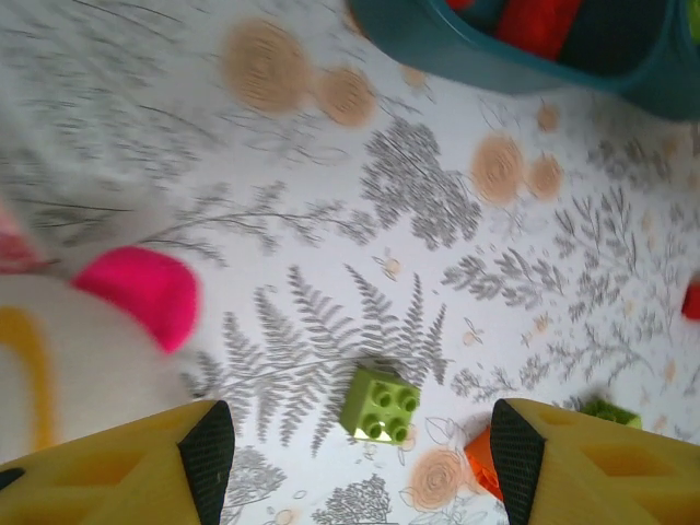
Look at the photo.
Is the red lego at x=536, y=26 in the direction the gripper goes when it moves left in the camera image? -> No.
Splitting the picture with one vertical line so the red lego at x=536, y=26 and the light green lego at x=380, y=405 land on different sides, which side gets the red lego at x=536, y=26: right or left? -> Right.
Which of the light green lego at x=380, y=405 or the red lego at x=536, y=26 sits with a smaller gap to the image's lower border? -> The light green lego.
